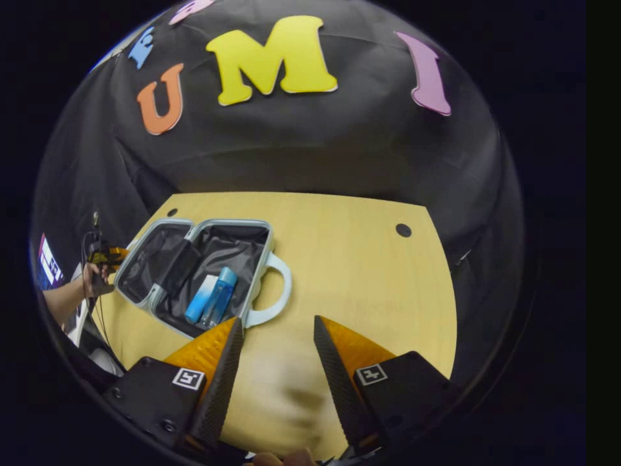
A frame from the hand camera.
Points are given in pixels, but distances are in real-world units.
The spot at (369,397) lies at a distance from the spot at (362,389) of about 0.6 cm.
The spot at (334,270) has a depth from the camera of 51.0 cm.
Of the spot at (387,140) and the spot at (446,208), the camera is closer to the spot at (387,140).
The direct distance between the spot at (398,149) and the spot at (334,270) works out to 49.5 cm.
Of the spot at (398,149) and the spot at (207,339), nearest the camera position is the spot at (207,339).
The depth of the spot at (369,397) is 5.4 cm.
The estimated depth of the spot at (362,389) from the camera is 6.0 cm.
